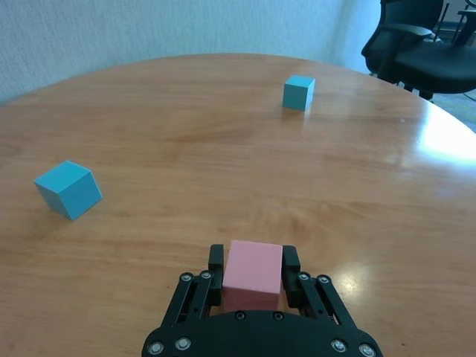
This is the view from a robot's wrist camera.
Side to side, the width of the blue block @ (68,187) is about 0.04 meters.
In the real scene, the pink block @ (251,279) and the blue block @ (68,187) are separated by 0.15 meters, point to point.
